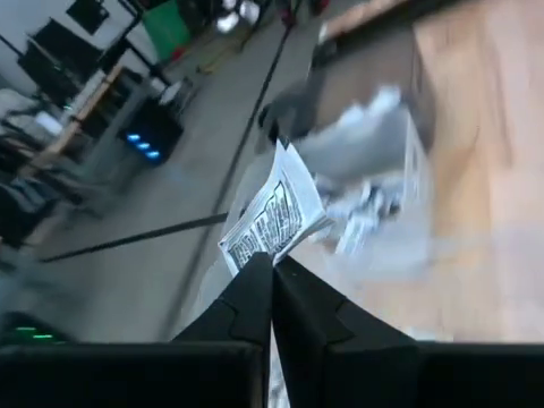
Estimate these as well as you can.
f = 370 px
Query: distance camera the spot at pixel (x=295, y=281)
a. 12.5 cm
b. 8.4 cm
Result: b.
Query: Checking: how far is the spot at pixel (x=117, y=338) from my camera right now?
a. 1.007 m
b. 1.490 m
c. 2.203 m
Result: c.
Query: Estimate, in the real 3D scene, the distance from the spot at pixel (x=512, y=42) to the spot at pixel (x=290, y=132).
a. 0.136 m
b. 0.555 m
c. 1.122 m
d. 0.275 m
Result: d.
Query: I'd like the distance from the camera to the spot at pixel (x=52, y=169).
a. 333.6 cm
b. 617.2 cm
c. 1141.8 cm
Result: a.
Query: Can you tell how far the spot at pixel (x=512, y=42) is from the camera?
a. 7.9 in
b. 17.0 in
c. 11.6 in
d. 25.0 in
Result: b.
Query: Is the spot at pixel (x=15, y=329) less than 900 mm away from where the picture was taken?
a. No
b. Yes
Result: a.
